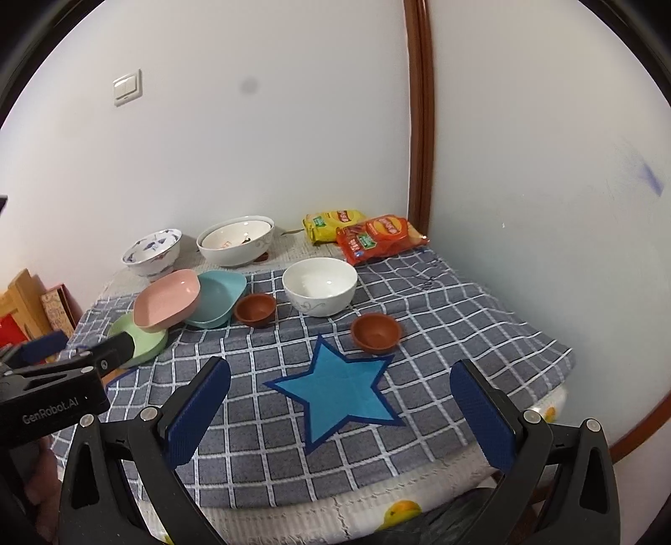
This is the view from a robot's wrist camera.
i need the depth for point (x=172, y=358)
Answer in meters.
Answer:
Roughly 0.326 m.
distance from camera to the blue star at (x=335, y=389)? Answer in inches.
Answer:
Approximately 12.2 in.
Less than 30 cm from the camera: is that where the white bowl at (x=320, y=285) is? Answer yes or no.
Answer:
No.
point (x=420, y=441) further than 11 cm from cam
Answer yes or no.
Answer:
Yes.
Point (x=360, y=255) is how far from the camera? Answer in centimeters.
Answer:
It's about 52.2 cm away.
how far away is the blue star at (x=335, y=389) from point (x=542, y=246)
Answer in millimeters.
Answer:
Approximately 464 mm.
